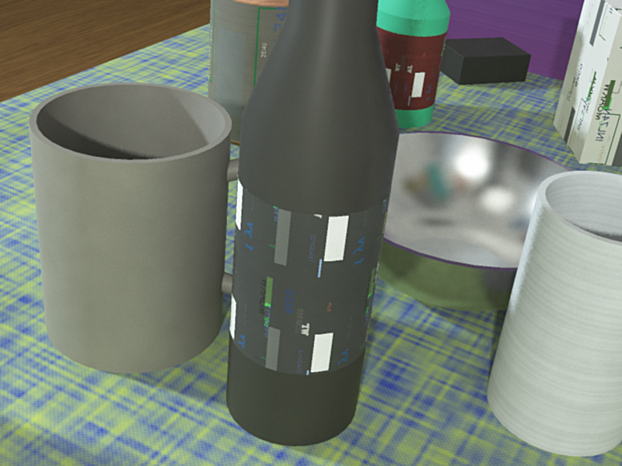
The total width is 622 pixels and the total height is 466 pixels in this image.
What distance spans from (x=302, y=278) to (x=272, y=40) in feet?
0.96

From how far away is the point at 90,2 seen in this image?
3882mm

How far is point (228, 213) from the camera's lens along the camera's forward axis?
534 millimetres

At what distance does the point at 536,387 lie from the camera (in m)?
0.37

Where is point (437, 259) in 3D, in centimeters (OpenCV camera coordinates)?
(6.0, 1.2, 40.8)

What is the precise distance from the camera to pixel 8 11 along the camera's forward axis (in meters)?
3.67

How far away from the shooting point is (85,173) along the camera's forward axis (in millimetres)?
346

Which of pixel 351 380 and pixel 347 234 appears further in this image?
pixel 351 380

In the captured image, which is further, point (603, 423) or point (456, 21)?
point (456, 21)

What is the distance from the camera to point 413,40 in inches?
25.14

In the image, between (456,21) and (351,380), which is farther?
(456,21)

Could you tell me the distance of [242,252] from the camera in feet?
1.10

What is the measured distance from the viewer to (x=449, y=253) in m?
0.51

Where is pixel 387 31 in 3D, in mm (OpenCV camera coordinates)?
(57, -151, 642)

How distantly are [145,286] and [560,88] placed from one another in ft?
1.75

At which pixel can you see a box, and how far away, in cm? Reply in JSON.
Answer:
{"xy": [484, 60], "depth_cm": 76.5}

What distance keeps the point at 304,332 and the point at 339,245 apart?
1.62 inches
